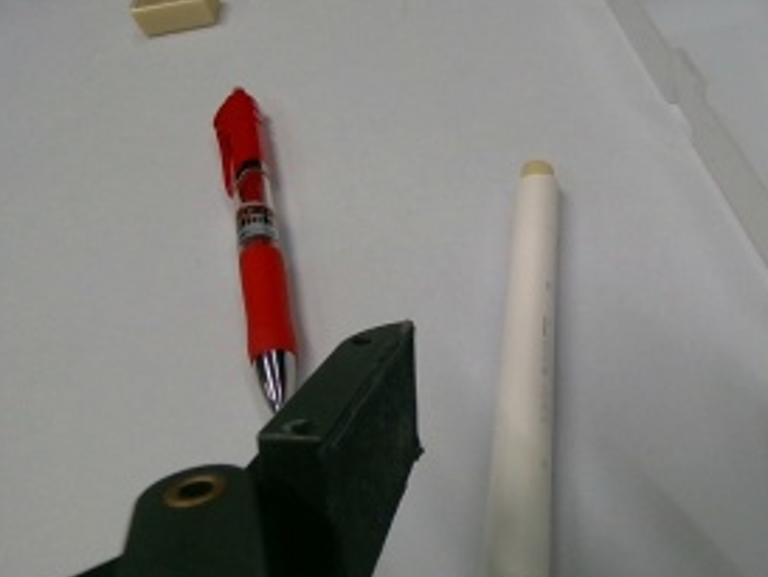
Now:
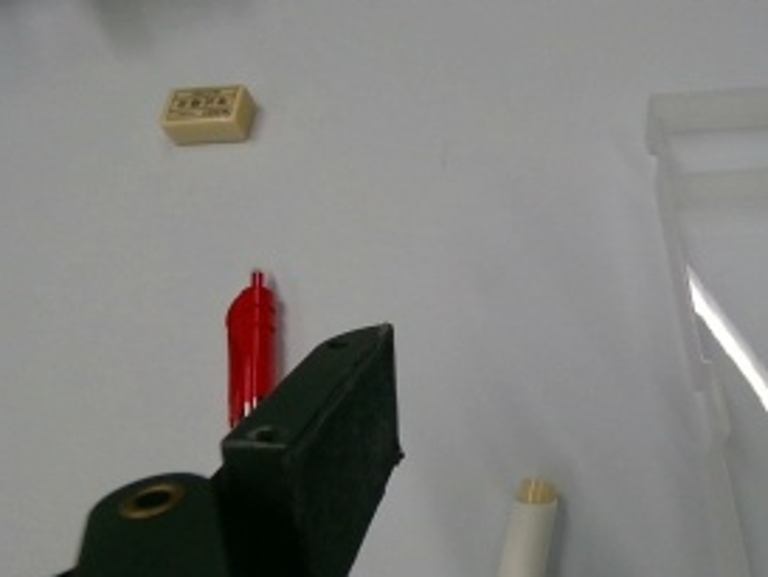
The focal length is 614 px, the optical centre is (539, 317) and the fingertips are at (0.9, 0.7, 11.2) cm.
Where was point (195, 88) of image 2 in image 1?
out of view
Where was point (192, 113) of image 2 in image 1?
[161, 0]
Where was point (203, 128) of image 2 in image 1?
[173, 11]
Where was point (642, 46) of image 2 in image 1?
out of view
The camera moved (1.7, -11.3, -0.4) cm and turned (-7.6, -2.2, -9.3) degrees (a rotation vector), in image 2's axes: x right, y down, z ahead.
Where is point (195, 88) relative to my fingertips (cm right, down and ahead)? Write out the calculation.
Same point in image 1: out of view, so can't triangulate
Estimated depth ≈ 26.5 cm
Right of the camera ≈ -15.0 cm
Down from the camera ≈ -10.0 cm
From the fingertips = (right, down, depth) - fingertips = (-15.0, -10.0, 26.5) - (0.9, 0.7, 11.2) = (-15.9, -10.7, 15.3) cm
Between the fingers? no
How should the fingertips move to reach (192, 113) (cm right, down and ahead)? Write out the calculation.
Same point in image 1: (161, 0)
Lens distortion: small
Without the rotation = (161, 0) rotated by (7.6, 2.2, 9.3) degrees = (227, -164)
Shift in y = -164 - 113 = -277 px
Pixels from centre = -164 - 317 = -481 px
Depth = (focal length * move down - pixels from centre * move ahead) / shift = (614 * (-11.3) - (-481) * (-0.4)) / (-277) = (-6938.2 - 192.4) / (-277) = -7130.6 / (-277) = 25.7 cm
Right of the camera ≈ -14.7 cm
Down from the camera ≈ -8.6 cm
From the fingertips = (right, down, depth) - fingertips = (-14.7, -8.6, 25.7) - (0.9, 0.7, 11.2) = (-15.6, -9.3, 14.5) cm
Between the fingers? no
